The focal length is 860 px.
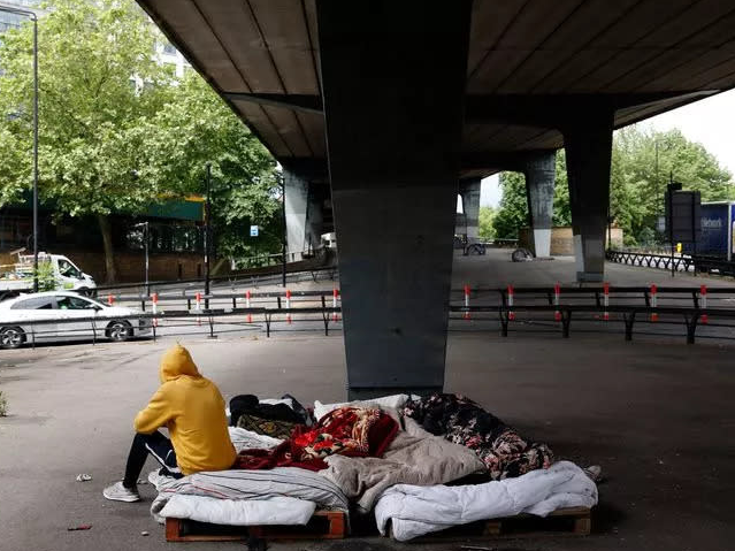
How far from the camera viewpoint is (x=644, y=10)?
20208mm

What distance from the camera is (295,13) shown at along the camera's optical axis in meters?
19.3

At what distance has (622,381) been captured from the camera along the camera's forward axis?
14.0 meters

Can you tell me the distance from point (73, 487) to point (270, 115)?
28.9m

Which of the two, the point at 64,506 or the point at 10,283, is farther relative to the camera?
the point at 10,283

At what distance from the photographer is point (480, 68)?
2669cm

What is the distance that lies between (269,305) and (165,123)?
17042mm

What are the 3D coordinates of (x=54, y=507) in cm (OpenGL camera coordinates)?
(-259, -192, -719)

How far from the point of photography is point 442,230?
997cm

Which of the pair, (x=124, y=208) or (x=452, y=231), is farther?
(x=124, y=208)

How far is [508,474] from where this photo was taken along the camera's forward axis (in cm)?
684

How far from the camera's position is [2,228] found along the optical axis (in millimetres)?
50102

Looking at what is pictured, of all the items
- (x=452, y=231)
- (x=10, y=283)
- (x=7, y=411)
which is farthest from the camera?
(x=10, y=283)

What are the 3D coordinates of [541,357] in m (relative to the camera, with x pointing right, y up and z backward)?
(3.54, -1.66, -17.59)

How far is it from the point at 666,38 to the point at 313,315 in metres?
14.1

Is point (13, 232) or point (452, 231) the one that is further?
point (13, 232)

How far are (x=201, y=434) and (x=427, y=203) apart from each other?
4166 millimetres

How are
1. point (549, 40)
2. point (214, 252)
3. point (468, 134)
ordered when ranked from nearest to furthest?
1. point (549, 40)
2. point (468, 134)
3. point (214, 252)

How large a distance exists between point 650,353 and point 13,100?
39.1 meters

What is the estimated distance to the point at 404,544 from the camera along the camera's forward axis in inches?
242

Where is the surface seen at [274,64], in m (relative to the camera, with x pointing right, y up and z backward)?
(-2.68, 6.07, -24.90)

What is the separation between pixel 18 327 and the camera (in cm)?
2328

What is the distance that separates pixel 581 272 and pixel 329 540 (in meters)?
33.8
